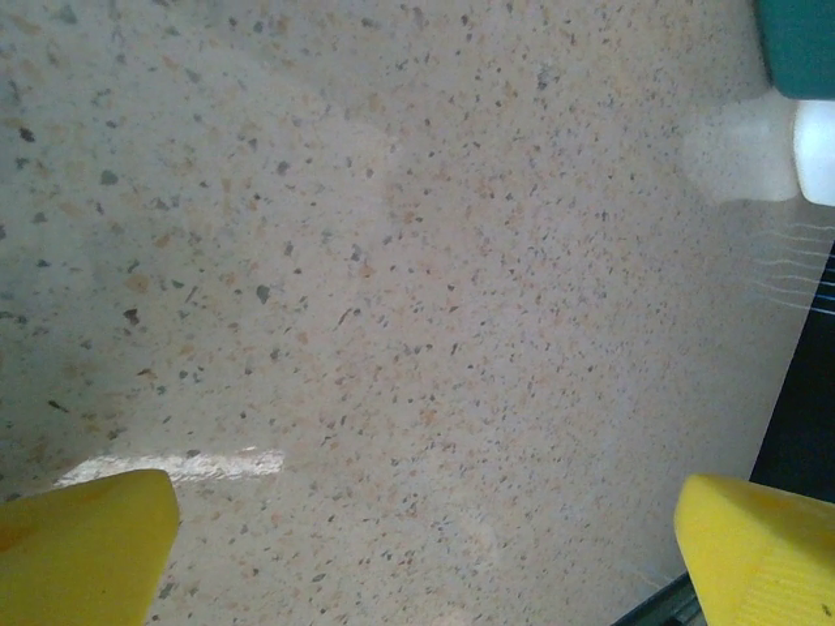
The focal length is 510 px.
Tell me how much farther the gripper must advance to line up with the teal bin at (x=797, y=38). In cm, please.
The teal bin at (x=797, y=38) is 23.8 cm ahead.
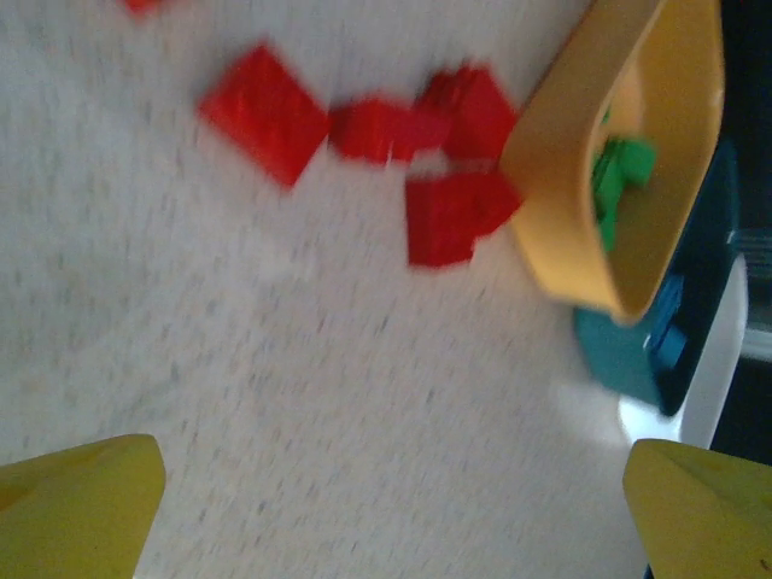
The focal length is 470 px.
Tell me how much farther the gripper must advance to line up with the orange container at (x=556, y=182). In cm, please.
The orange container at (x=556, y=182) is 18.8 cm ahead.
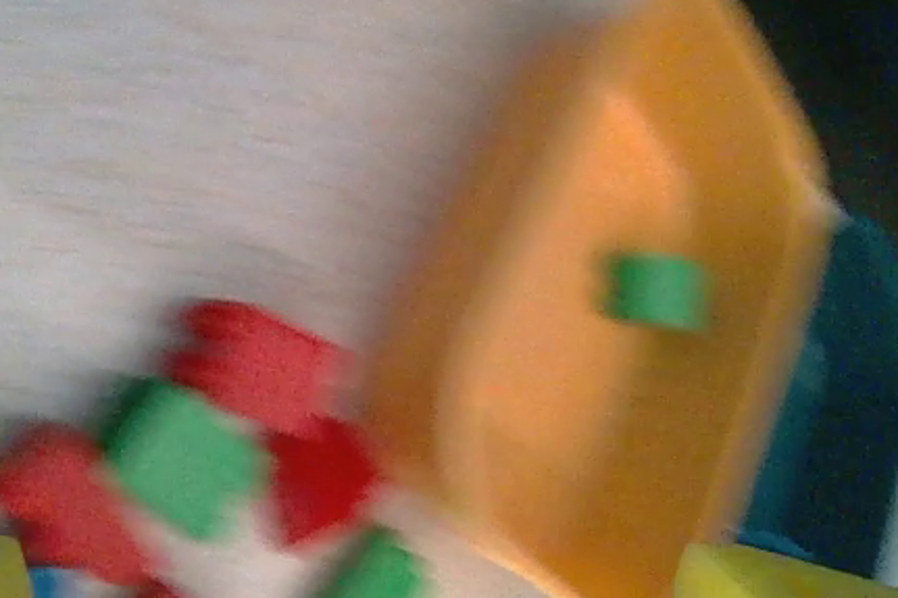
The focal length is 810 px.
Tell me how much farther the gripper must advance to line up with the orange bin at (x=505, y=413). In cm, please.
The orange bin at (x=505, y=413) is 21.5 cm ahead.
